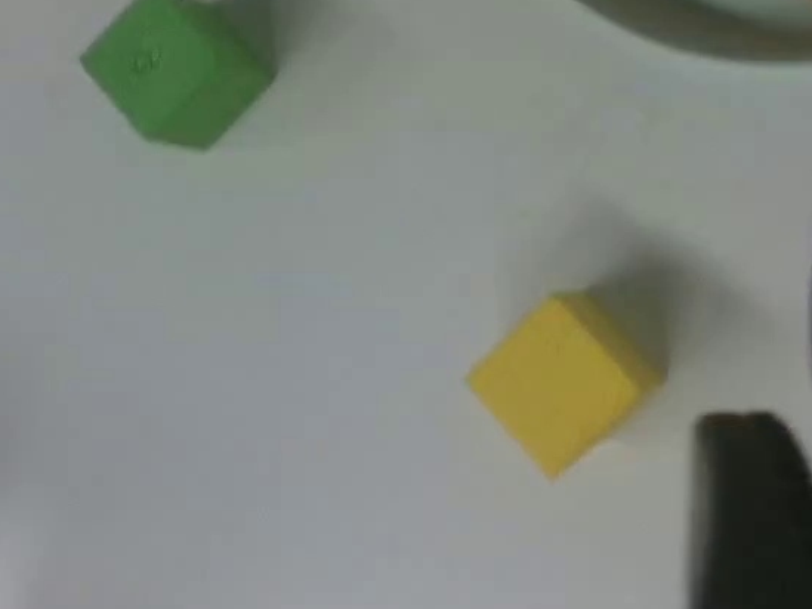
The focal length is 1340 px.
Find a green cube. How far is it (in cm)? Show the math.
Location: (169, 61)
Opposite edges: (120, 14), (231, 125)
Size in the image = √((231 - 120)² + (125 - 14)²) = 157 px
True size ≈ 4.7 cm
Distance = focal length · true size / size in the image = 1340 · 4.7 / 157 = 40.1 cm
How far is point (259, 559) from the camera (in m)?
0.404
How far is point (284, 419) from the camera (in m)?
0.405
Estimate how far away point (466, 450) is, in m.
0.386
